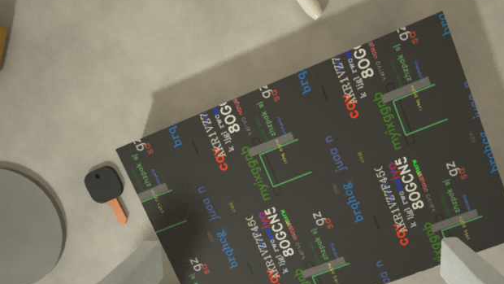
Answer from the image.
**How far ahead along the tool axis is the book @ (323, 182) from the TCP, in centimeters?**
roughly 8 cm

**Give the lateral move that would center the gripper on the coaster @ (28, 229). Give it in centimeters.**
21 cm to the left

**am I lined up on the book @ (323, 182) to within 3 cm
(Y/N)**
Y

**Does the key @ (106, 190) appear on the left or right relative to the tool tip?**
left

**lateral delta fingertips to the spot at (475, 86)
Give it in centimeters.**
12 cm to the right

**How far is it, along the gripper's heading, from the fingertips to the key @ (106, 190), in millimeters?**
roughly 113 mm

